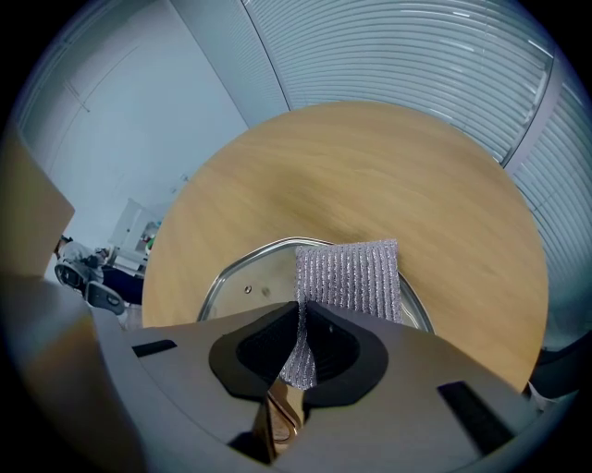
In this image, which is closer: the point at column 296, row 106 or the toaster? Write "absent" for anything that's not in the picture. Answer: absent
Does this frame include the scrub cloth? Write 1 for yes and 0 for no. Answer: 1
The point at column 213, row 199 and the point at column 375, row 324: which one is nearer to the camera? Answer: The point at column 375, row 324 is closer.
